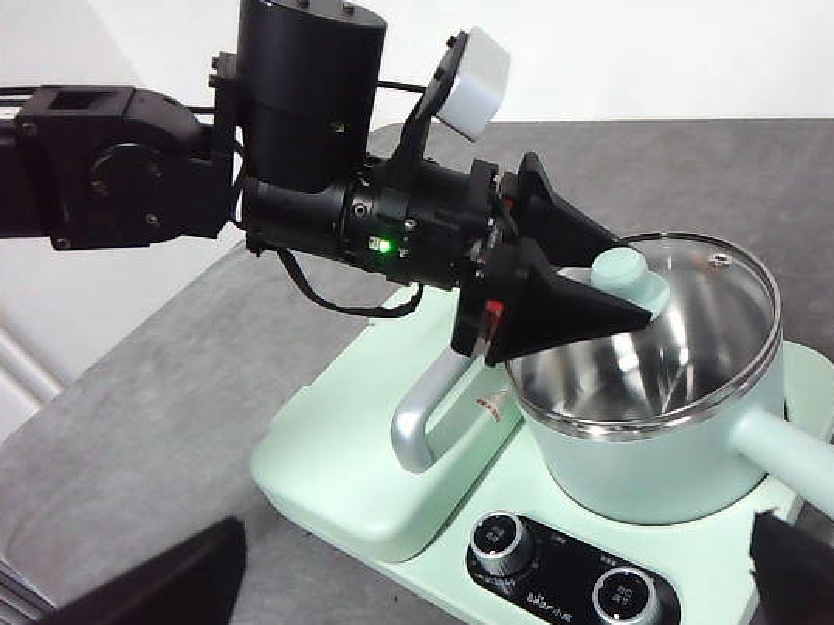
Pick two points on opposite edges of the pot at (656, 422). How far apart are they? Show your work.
Real span ≈ 13.5 cm
Opposite edges: (580, 501), (781, 370)
Apparent span = √((781 - 580)² + (501 - 370)²) = 240 px
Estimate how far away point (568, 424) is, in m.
0.359
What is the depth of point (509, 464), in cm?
47.1
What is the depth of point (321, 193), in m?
0.325
